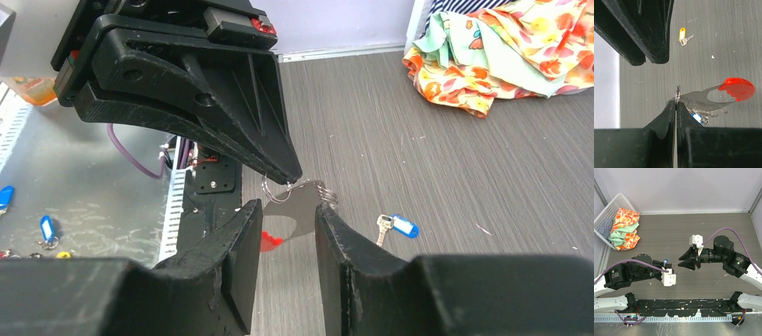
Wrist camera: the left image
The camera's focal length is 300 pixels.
the blue key at x=398, y=225 side relative to gripper (left/right) = right
fingertip advance needed to reach the blue key at x=398, y=225 = 15.4 centimeters
